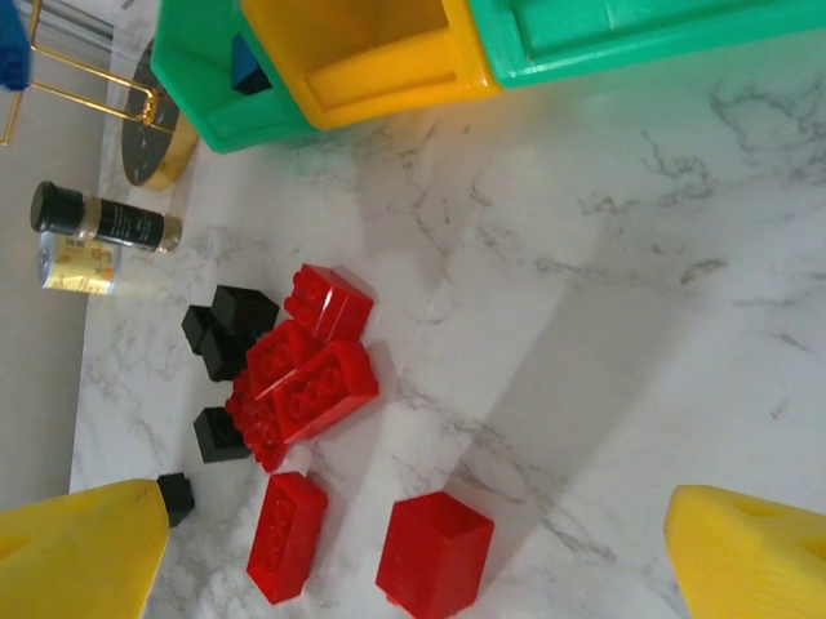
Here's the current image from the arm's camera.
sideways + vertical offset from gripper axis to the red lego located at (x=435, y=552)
right: 7mm, then down: 94mm
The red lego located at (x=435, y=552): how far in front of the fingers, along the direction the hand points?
70mm
